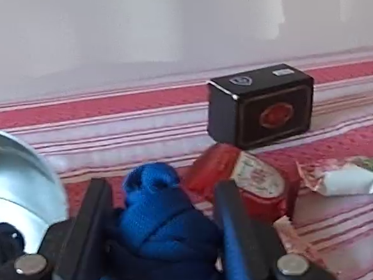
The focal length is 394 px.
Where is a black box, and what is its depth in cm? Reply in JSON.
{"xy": [259, 113], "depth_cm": 33.8}
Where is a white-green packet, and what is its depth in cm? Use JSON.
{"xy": [356, 180], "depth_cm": 26.5}
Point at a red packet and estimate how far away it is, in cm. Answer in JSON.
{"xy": [253, 180], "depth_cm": 24.7}
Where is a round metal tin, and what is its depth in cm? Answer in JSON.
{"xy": [39, 167], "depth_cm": 23.3}
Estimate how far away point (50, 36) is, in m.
0.477
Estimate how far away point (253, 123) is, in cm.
34.0
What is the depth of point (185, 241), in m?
0.100
